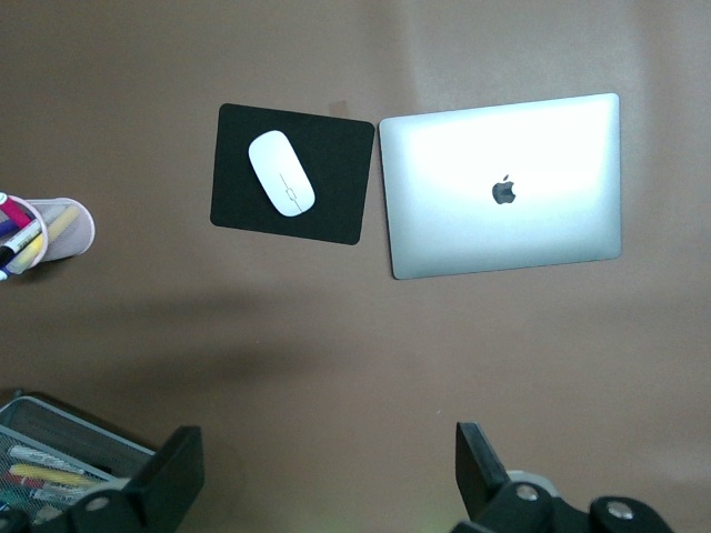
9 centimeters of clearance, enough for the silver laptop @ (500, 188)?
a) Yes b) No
b

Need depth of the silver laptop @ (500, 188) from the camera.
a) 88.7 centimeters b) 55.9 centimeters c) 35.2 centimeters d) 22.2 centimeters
b

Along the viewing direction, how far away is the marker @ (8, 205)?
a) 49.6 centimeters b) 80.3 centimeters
a

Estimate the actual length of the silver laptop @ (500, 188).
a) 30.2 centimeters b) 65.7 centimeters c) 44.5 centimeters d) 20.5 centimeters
a

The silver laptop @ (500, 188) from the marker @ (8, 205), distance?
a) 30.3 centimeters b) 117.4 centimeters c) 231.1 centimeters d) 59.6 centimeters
d

